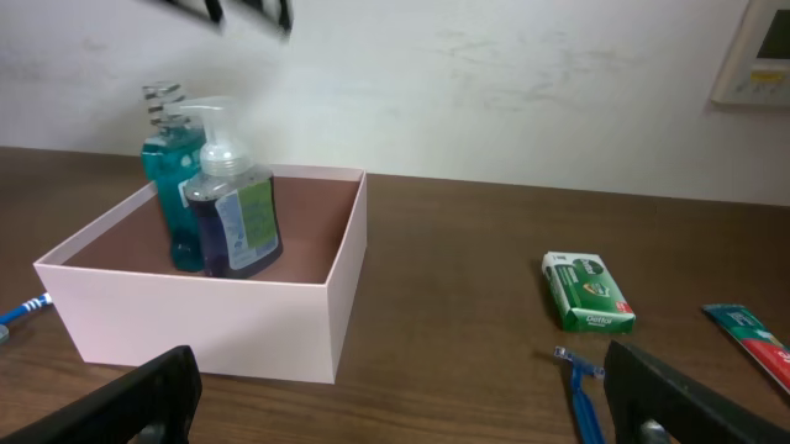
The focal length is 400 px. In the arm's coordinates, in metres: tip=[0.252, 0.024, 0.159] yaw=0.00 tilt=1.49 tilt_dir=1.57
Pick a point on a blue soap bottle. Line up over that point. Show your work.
Blue soap bottle: pixel (235, 216)
Where the gripper would land: below the picture
Error right in the picture ~ -0.133 m
Error up in the picture ~ 0.235 m
Picture right, in the arm's axes = (cos(yaw), sin(yaw)) = (cos(0.00), sin(0.00)) = (1.000, 0.000)
Picture up, in the arm's axes = (-sin(yaw), cos(yaw)) = (0.000, 1.000)
Move = error right * picture right + error up * picture up = -0.133 * (1.000, 0.000) + 0.235 * (0.000, 1.000) = (-0.133, 0.235) m
New position = tip + move = (0.252, 0.024) + (-0.133, 0.235) = (0.119, 0.259) m
Distance to move = sqrt((-0.133)**2 + 0.235**2) = 0.270 m
Lined up to begin with (within 0.02 m)? 0.270 >= 0.02, so no
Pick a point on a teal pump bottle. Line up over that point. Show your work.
Teal pump bottle: pixel (173, 185)
Where the gripper would land: below the picture
Error right in the picture ~ -0.191 m
Error up in the picture ~ 0.253 m
Picture right, in the arm's axes = (cos(yaw), sin(yaw)) = (cos(0.00), sin(0.00)) = (1.000, 0.000)
Picture up, in the arm's axes = (-sin(yaw), cos(yaw)) = (0.000, 1.000)
Move = error right * picture right + error up * picture up = -0.191 * (1.000, 0.000) + 0.253 * (0.000, 1.000) = (-0.191, 0.253) m
New position = tip + move = (0.252, 0.024) + (-0.191, 0.253) = (0.061, 0.277) m
Distance to move = sqrt((-0.191)**2 + 0.253**2) = 0.317 m
Lined up to begin with (within 0.02 m)? 0.317 >= 0.02, so no
